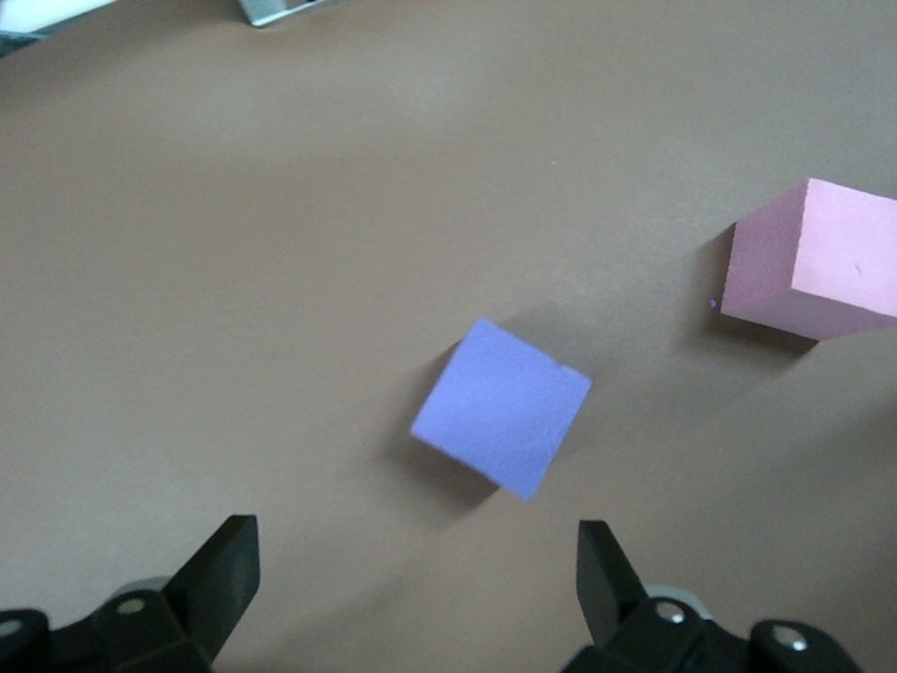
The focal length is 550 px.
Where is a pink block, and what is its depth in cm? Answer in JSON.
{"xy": [815, 255], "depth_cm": 25.9}
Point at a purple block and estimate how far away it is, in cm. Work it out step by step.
Pixel: (499, 410)
Endpoints: (441, 373), (560, 441)
Apparent size = sqrt((560 - 441)^2 + (441 - 373)^2) = 137 px
Real size ≈ 6.0 cm
Distance from the camera = focal length * real size / apparent size = 550 * 6.0 / 137 = 24.1 cm
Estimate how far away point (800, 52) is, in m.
0.344
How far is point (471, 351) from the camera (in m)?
0.239
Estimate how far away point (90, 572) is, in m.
0.267
